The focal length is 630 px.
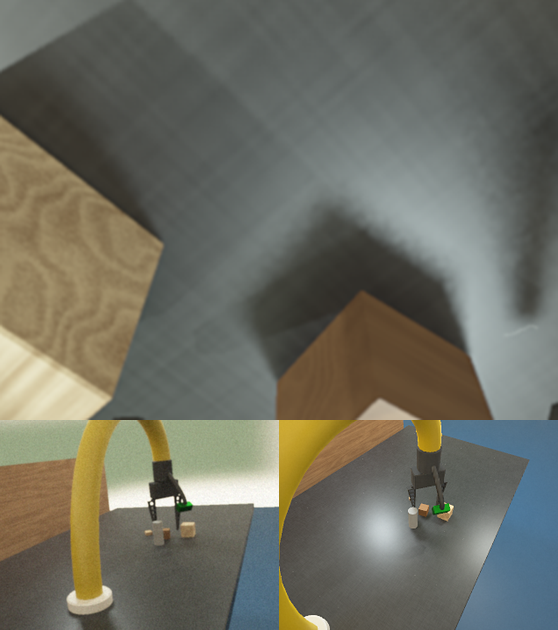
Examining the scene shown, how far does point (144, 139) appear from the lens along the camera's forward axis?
0.11 metres

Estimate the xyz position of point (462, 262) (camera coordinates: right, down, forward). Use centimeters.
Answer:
(3.5, 1.0, 11.9)

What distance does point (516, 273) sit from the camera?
0.393 feet

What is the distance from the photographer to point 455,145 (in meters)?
0.11

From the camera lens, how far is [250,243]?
11.8 centimetres

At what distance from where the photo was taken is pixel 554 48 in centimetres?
10.0

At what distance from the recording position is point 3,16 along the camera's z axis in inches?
3.93

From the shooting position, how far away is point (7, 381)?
0.08 meters

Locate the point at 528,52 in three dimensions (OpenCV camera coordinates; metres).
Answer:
(0.040, -0.025, 0.100)

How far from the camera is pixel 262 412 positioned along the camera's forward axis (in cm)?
13.8

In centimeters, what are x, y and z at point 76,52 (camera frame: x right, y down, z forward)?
(-3.1, -2.4, 10.2)

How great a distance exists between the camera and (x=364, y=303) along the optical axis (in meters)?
0.12
